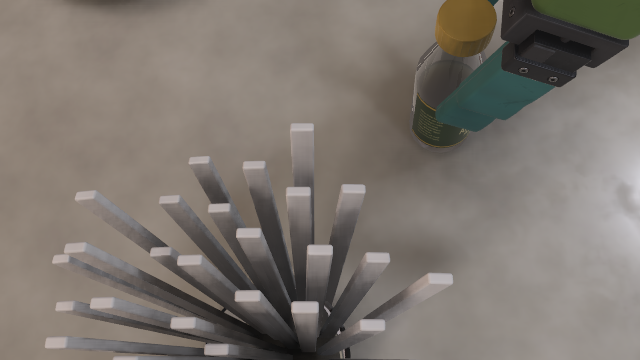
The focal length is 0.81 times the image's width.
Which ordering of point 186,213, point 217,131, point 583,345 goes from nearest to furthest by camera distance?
1. point 186,213
2. point 583,345
3. point 217,131

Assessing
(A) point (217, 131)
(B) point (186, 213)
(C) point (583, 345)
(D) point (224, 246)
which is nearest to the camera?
(B) point (186, 213)

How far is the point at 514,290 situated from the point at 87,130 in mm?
373

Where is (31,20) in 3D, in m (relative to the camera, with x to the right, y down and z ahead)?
(-0.279, -0.154, 0.505)

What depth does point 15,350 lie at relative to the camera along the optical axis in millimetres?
397

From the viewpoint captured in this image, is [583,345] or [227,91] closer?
[583,345]

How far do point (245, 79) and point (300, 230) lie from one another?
0.903 ft

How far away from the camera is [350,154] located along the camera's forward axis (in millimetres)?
424

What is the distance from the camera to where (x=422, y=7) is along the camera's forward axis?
1.524 ft

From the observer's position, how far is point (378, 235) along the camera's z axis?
0.399 metres

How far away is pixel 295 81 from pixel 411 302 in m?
0.289

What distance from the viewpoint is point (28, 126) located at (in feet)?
1.523

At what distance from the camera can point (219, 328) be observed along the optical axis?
201 millimetres

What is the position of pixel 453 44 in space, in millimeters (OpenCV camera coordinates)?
(74, -75, 291)

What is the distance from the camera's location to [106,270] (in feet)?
0.666

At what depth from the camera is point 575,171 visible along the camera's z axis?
400 millimetres

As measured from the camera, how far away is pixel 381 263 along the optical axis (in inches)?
7.31

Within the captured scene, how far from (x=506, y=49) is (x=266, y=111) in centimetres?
24.5

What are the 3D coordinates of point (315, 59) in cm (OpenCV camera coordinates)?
(-0.4, -10.5, 45.7)

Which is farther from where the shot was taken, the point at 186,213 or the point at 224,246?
the point at 224,246

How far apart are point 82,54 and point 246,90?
0.164 metres

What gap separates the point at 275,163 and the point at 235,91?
7.8 cm

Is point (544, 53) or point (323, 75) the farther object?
point (323, 75)
